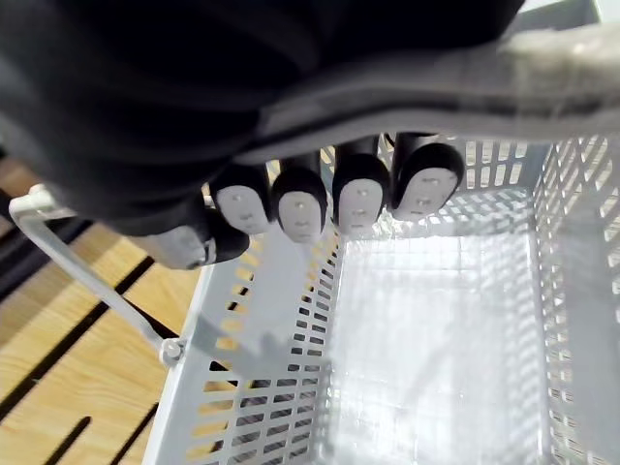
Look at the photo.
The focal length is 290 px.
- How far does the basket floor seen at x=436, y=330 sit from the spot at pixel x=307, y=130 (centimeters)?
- about 29.9 centimeters
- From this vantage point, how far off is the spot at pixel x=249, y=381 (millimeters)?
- about 237 millimeters
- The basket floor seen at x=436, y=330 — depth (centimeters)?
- about 30.2 centimeters
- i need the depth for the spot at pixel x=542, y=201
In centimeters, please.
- about 26.6 centimeters
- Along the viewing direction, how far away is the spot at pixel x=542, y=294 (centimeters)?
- about 26.6 centimeters
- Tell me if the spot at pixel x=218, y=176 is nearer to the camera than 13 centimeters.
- yes
